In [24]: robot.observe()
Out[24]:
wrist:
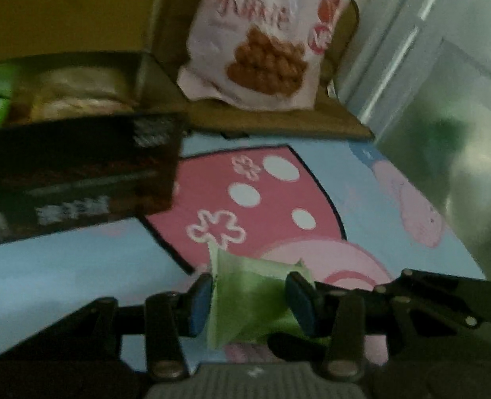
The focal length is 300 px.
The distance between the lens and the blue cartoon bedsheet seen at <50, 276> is 15 centimeters.
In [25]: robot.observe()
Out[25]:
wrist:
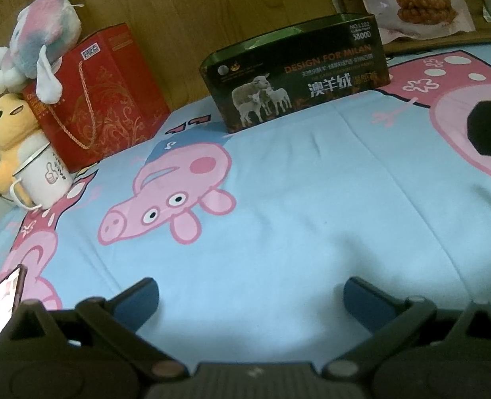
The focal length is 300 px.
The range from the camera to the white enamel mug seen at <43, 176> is 39 centimeters.
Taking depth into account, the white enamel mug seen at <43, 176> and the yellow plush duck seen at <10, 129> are 13 centimeters apart.
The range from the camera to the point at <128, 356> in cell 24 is 13 centimeters.
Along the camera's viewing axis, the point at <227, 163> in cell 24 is 28 centimeters out.
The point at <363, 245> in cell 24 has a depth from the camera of 26 centimeters.
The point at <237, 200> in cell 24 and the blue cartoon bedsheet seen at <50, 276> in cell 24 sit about 16 centimeters from each other.
